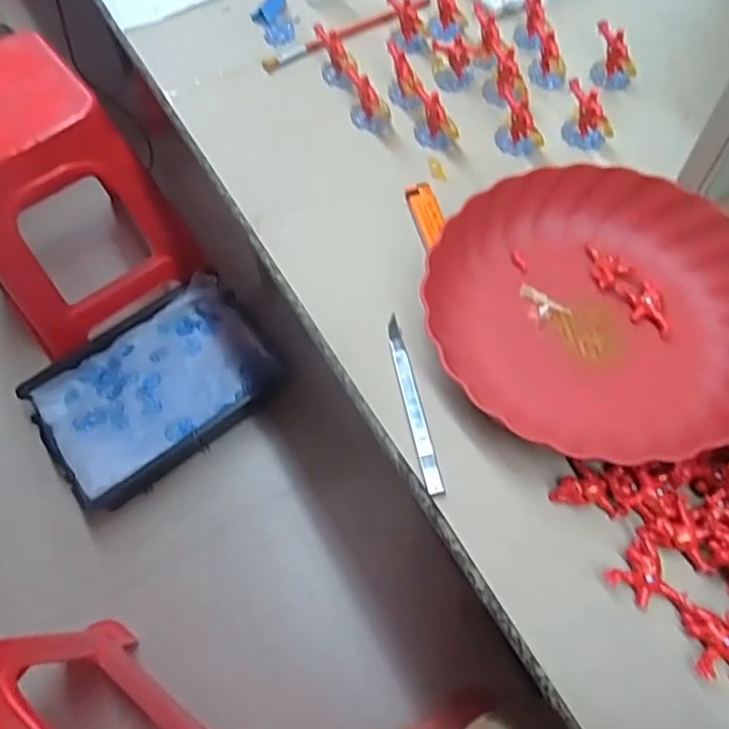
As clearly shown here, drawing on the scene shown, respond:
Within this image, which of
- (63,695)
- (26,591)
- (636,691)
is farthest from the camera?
(26,591)

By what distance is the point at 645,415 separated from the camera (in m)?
0.452

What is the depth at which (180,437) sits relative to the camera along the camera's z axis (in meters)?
1.195

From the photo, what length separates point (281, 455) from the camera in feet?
3.960

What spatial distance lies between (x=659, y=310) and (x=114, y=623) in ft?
3.434

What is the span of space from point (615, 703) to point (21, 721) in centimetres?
60.5

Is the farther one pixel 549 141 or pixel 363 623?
pixel 363 623

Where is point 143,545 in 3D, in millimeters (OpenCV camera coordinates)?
(-420, 345, 1194)

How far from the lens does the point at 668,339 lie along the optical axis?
0.471m

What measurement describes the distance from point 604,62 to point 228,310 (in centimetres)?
87.1

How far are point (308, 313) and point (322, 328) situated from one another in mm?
18

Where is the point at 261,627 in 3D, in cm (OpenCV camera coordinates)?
(-18.7, 47.7, 114.1)

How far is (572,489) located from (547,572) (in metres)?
0.055

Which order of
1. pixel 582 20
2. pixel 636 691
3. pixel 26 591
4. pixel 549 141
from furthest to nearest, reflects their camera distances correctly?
1. pixel 26 591
2. pixel 582 20
3. pixel 549 141
4. pixel 636 691

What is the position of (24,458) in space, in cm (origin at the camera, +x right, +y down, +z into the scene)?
(-67.0, 18.5, 123.6)

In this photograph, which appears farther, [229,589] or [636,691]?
[229,589]

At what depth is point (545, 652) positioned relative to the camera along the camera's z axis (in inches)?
15.01

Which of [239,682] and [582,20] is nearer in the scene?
[582,20]

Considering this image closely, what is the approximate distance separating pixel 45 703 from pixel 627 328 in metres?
1.046

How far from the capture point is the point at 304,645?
1.115 m

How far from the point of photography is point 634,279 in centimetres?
49.2

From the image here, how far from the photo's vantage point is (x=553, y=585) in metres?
0.397

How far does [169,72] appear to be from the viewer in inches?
26.17
